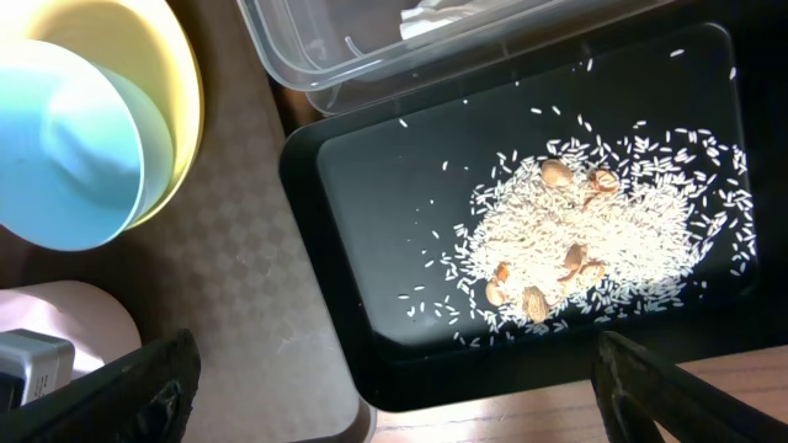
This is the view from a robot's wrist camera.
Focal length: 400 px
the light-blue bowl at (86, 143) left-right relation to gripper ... left
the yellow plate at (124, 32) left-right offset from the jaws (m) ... left: 0.171
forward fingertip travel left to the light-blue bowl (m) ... 0.196
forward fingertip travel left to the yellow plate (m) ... 0.206
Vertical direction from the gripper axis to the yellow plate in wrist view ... up
